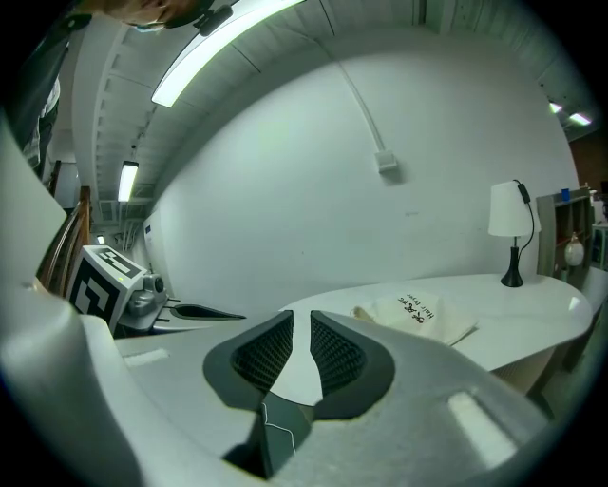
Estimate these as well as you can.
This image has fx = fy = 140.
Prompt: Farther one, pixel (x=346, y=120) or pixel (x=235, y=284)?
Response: pixel (x=235, y=284)

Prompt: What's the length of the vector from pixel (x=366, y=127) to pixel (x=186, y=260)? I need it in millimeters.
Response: 2076

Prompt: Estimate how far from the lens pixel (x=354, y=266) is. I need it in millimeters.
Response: 701

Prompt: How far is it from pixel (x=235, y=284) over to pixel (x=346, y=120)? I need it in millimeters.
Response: 1363

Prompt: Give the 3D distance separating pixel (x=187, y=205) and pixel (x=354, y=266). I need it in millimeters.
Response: 1718

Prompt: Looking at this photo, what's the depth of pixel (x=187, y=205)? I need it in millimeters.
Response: 1303

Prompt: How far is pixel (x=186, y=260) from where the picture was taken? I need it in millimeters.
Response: 1438

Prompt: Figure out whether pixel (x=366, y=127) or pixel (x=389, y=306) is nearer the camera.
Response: pixel (x=389, y=306)

